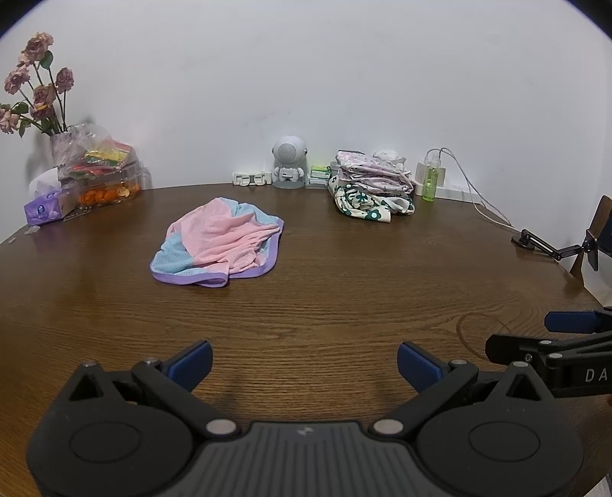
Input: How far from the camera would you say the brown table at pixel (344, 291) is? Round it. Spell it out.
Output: thirty-three centimetres
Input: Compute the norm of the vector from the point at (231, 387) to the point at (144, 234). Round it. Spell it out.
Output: thirty-seven centimetres
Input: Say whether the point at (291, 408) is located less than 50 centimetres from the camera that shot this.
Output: yep
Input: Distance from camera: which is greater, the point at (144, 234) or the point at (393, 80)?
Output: the point at (393, 80)
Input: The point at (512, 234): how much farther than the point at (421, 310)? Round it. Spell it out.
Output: twenty-three centimetres
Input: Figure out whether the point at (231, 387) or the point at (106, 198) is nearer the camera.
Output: the point at (231, 387)
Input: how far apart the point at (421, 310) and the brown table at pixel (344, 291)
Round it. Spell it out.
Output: nine centimetres
